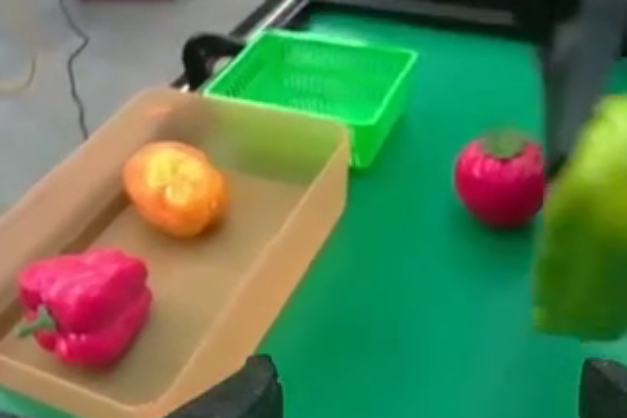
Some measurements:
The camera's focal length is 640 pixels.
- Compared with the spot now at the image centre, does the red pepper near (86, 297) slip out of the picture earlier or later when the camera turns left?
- later
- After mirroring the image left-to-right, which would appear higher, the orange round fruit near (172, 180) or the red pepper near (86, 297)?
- the orange round fruit
